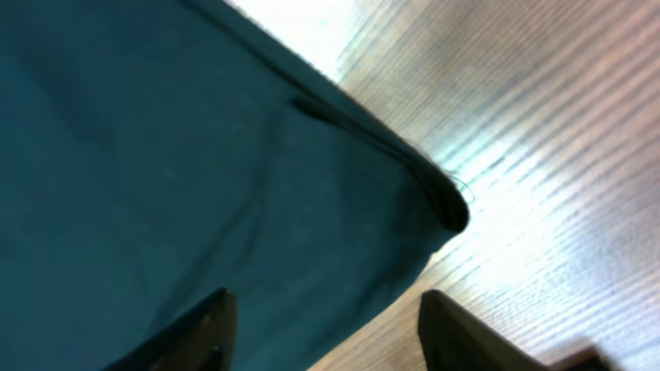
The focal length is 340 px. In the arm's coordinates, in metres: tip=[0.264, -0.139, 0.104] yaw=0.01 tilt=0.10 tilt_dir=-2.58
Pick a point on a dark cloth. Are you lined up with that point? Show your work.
Dark cloth: at (202, 175)
Where the gripper would land: (345, 152)
Error right in the image ≈ -0.092 m
Error up in the image ≈ -0.021 m
Image right, in the arm's axes = (cos(yaw), sin(yaw)) = (cos(0.01), sin(0.01)) = (1.000, 0.010)
Image up, in the arm's axes = (-sin(yaw), cos(yaw)) = (-0.010, 1.000)
Move = error right * image right + error up * image up = -0.092 * (1.000, 0.010) + (-0.021) * (-0.010, 1.000) = (-0.092, -0.022) m
Goal = tip + move = (0.264, -0.139) + (-0.092, -0.022) = (0.172, -0.161) m
Length of the move = sqrt((-0.092)^2 + (-0.022)^2) = 0.095 m
Lined up (within 0.02 m)? 0.095 >= 0.02, so no
